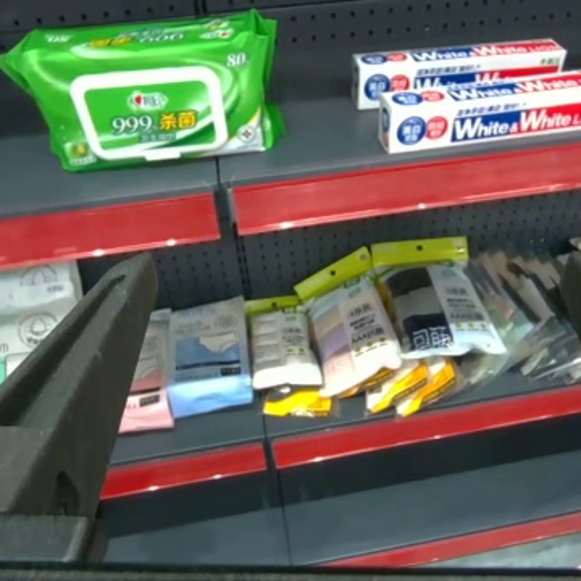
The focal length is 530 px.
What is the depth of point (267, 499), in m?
1.033
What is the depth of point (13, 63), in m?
0.406
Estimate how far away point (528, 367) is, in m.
0.754
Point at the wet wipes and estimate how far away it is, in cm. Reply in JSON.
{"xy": [149, 89], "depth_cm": 41.4}
